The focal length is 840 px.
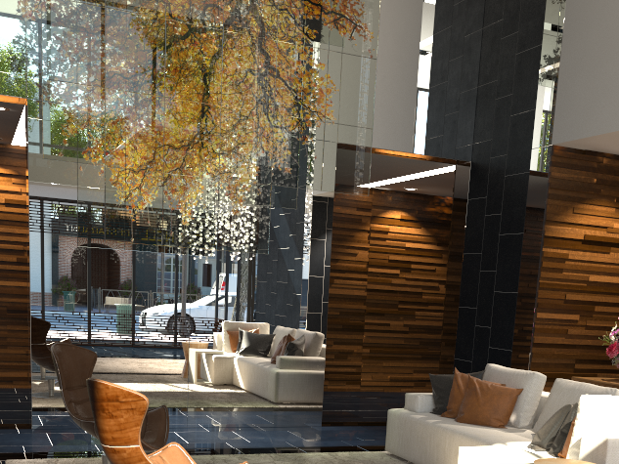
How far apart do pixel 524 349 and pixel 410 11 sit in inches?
138

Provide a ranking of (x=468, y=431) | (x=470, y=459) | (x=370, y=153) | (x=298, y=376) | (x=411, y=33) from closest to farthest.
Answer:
1. (x=470, y=459)
2. (x=468, y=431)
3. (x=370, y=153)
4. (x=298, y=376)
5. (x=411, y=33)

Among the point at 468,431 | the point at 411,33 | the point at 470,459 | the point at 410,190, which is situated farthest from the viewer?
the point at 410,190

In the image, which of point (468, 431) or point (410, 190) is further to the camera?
point (410, 190)

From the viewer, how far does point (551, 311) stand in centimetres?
795

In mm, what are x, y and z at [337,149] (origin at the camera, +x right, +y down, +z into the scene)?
(250, -673, 7717)

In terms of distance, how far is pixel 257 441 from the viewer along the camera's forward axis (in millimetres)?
7524

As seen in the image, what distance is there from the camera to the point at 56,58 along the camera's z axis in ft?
22.7

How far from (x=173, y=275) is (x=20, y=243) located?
317cm

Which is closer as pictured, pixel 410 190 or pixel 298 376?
pixel 298 376

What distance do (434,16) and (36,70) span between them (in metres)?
4.08

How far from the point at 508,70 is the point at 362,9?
180cm

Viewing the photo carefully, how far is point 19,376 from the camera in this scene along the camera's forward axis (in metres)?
10.3

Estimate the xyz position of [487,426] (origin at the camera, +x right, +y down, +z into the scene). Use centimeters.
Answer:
(137, 146, 634)

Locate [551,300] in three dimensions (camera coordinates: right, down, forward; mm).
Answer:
(2269, 617, 7957)

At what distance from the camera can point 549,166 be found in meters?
7.99

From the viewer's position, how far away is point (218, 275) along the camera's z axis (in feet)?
27.0

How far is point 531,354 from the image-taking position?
25.8 ft

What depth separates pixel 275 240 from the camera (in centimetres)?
845

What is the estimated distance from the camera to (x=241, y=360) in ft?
27.1

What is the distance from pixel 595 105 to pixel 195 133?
3330mm

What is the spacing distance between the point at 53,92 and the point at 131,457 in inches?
151

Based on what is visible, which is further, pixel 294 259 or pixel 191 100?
pixel 294 259
